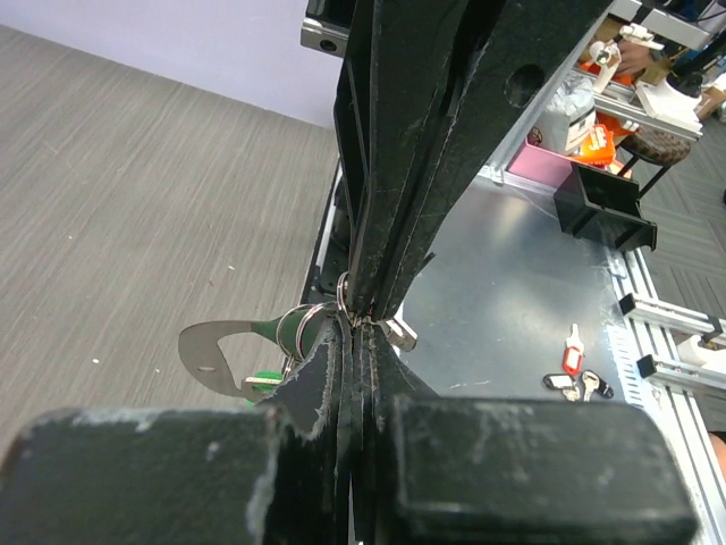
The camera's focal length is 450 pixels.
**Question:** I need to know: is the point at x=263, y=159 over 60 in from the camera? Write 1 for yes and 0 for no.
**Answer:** 0

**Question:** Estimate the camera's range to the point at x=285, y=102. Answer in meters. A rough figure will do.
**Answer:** ~0.80 m

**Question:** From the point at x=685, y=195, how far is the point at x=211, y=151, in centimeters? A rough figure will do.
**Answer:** ~314 cm

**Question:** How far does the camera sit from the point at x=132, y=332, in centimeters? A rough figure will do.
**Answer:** ~49 cm

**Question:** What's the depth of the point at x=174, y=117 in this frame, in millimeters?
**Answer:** ~710 mm

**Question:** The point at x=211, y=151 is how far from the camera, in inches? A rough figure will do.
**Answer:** ~27 in

